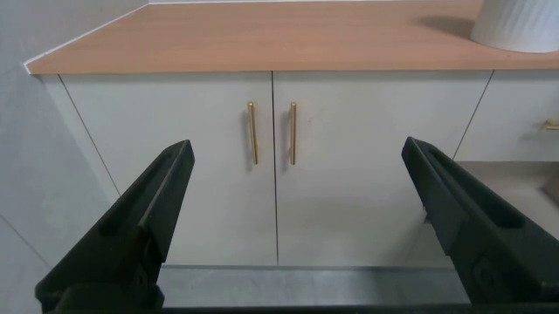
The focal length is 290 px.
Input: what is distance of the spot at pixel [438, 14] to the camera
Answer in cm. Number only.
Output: 75.3
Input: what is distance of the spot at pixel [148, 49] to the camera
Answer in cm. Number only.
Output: 56.5
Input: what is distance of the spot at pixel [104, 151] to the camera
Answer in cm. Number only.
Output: 63.8
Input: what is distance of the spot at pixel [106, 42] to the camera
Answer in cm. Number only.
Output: 61.4
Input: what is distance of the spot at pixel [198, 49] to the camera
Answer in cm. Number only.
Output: 55.7
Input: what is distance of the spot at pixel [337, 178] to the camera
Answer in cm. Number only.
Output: 66.9
